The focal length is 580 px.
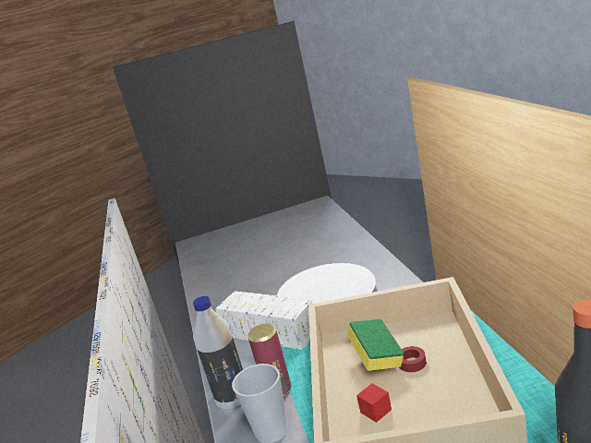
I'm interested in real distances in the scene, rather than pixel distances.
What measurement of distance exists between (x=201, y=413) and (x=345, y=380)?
1467mm

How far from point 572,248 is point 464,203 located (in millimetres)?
488

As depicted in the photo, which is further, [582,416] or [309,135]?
[309,135]

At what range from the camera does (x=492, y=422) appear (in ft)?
2.664

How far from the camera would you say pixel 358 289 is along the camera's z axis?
1.346m

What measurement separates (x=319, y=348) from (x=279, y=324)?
12.8 cm

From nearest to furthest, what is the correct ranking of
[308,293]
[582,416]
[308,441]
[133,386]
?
[582,416] → [308,441] → [133,386] → [308,293]

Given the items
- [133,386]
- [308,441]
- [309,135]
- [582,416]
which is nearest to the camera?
[582,416]

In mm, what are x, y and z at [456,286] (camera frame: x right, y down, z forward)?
(318, 128, 1140)

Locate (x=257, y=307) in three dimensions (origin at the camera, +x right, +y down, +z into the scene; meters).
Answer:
(-0.082, 0.184, 1.234)

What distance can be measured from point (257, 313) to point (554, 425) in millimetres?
593

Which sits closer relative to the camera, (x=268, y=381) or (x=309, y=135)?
(x=268, y=381)

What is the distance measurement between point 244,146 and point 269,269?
469 mm

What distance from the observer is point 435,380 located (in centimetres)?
101.4

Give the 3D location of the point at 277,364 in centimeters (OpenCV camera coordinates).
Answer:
(-3.2, 25.7, 104.1)

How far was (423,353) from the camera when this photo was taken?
1.060 meters

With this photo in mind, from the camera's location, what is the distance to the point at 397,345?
1.049m

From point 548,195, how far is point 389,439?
0.811 metres

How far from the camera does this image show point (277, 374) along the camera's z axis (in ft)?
3.148

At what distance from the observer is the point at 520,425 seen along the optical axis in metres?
0.814

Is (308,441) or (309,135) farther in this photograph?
(309,135)

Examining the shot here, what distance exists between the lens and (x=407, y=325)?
3.875ft

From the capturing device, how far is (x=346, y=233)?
165.8 centimetres
